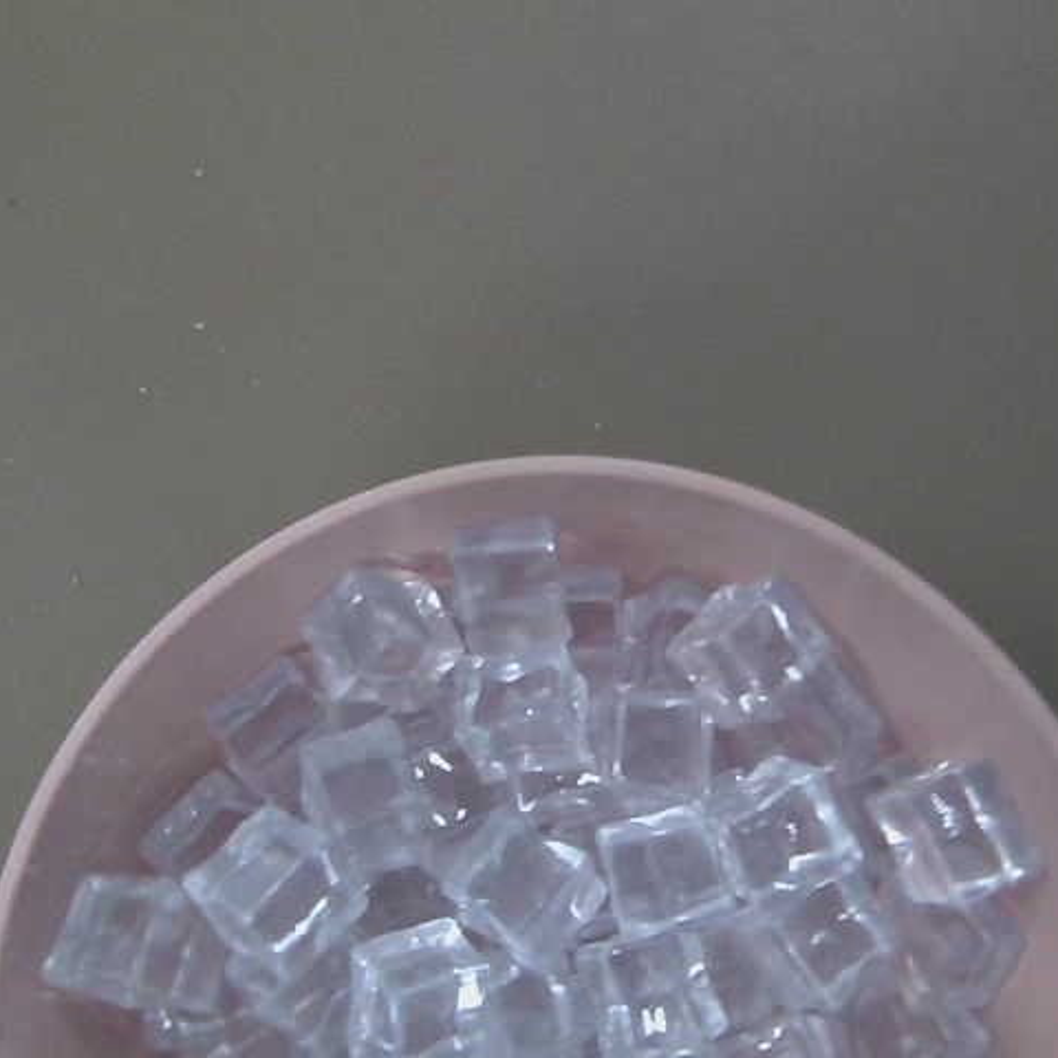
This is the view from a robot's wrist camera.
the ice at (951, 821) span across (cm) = 3
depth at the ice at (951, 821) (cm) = 21
